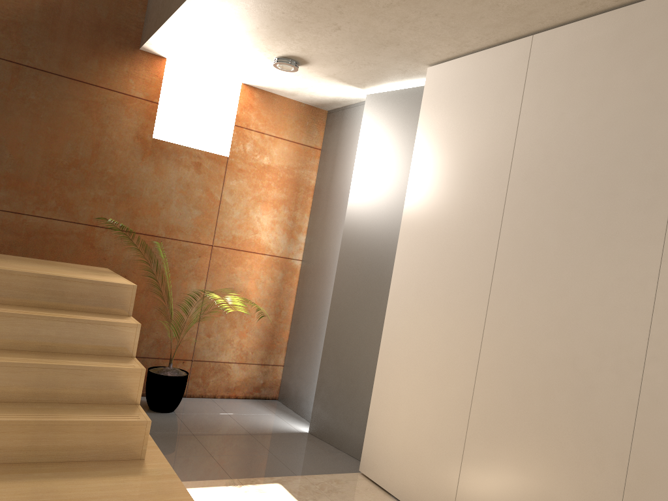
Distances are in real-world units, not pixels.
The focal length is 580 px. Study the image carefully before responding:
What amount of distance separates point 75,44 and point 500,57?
2.84m

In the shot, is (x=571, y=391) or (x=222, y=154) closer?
(x=571, y=391)

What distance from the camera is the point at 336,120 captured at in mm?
4832

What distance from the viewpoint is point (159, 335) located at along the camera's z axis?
441 cm

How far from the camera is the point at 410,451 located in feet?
10.2

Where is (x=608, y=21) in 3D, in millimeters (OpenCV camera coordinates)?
(1174, -979, 2476)

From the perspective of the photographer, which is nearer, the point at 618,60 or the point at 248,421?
the point at 618,60

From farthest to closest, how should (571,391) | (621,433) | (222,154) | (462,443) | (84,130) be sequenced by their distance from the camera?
(222,154) → (84,130) → (462,443) → (571,391) → (621,433)

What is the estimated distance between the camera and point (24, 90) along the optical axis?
3.84m

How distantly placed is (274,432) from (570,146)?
108 inches

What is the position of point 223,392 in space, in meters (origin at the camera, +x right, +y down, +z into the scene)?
(-0.90, 1.15, 4.70)

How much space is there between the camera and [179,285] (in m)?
4.46

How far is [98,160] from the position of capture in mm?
4101

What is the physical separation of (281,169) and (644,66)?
3.03m

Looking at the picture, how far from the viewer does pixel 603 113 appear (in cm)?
243

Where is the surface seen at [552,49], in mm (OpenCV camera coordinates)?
(1024, -941, 2714)

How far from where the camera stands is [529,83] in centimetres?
280

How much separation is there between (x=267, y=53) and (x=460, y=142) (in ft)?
4.87

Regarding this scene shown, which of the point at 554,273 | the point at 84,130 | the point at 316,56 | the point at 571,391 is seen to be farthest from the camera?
the point at 84,130

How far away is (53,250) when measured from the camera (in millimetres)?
3992

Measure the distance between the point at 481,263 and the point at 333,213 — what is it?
6.34 feet

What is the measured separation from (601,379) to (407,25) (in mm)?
1949

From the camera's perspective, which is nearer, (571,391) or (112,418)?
(571,391)
